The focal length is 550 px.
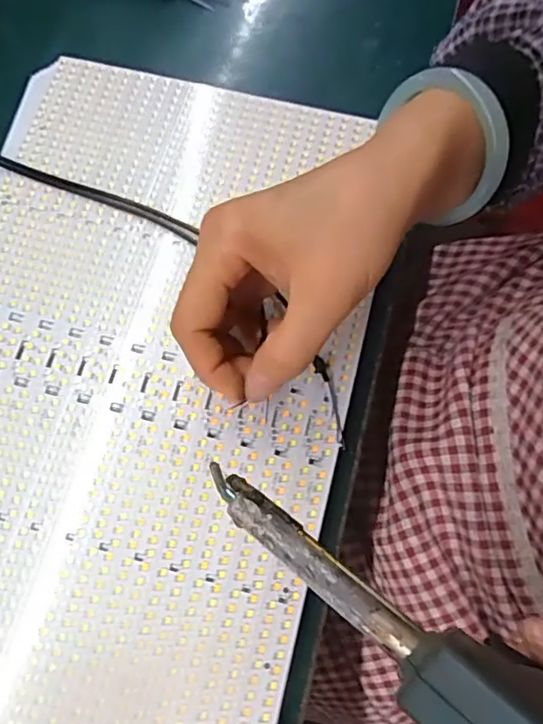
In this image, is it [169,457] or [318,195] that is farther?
[169,457]

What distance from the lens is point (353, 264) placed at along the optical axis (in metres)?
0.23

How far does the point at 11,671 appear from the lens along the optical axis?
0.724ft

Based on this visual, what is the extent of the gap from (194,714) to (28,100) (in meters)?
0.39

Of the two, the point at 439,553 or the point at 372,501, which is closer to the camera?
the point at 439,553

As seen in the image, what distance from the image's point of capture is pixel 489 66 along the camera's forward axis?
0.29 meters

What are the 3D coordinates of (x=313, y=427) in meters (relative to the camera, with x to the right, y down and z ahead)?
(0.020, 0.038, 0.289)

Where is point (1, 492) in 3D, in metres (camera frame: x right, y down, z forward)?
(-0.137, 0.068, 0.258)

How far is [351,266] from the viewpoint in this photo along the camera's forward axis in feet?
0.77

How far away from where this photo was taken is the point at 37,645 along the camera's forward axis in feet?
0.74

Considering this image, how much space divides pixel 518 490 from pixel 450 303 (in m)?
0.14

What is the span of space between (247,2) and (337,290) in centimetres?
32.2

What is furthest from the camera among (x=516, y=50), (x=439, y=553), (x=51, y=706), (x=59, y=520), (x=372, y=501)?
(x=372, y=501)

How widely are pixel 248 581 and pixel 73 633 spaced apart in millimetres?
85

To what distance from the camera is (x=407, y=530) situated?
0.34 m

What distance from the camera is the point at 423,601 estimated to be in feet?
1.09

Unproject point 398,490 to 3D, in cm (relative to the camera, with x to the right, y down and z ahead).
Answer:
(7.6, 8.5, 34.5)

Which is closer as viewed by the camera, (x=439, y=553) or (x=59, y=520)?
(x=59, y=520)

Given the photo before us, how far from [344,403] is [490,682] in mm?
160

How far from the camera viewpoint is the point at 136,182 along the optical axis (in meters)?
0.35

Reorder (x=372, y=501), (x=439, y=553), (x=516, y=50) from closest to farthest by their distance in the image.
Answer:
(x=516, y=50) < (x=439, y=553) < (x=372, y=501)

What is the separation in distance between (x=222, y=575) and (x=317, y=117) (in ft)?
0.94

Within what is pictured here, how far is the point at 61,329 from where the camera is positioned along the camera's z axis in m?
0.30
